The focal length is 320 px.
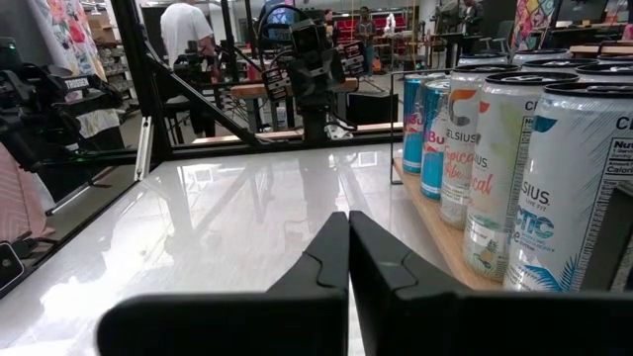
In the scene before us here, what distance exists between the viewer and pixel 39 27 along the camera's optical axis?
2.58 meters

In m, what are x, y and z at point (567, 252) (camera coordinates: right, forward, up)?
(0.133, 0.166, -0.040)

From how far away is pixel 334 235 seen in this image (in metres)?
0.09

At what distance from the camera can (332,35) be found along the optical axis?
1.944 ft

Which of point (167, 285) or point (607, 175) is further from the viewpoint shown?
point (167, 285)

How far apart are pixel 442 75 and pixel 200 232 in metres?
0.38

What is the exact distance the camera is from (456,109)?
286 mm

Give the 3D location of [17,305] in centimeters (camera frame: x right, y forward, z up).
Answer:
(-31.3, 33.3, -13.5)

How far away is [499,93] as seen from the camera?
206 millimetres

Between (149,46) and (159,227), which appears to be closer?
(159,227)

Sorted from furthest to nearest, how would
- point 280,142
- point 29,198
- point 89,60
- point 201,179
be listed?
point 89,60 > point 29,198 > point 280,142 > point 201,179

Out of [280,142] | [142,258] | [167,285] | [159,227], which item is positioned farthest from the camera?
[280,142]

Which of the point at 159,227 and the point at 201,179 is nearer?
the point at 159,227

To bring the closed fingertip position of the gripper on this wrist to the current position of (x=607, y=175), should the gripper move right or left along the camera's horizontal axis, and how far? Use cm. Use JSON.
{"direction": "right", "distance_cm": 12.9}

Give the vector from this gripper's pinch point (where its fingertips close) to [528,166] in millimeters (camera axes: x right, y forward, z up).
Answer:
(112, 72, 24)

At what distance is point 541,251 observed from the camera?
0.17 metres

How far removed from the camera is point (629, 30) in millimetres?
3241

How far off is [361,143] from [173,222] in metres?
0.45

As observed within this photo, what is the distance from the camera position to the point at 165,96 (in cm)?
70.5

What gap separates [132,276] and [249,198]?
0.21 metres

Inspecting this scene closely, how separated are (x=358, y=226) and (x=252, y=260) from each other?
1.016 ft

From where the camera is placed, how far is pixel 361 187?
53.5 cm

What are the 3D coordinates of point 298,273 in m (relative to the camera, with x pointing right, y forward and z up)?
(-0.003, 0.065, -0.020)

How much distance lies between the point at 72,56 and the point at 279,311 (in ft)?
12.32

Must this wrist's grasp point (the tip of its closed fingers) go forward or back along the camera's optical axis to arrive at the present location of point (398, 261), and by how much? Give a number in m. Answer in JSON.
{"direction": "back", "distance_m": 0.039}

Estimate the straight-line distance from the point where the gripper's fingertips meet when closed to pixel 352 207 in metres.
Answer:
0.37

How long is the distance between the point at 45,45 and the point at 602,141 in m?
3.60
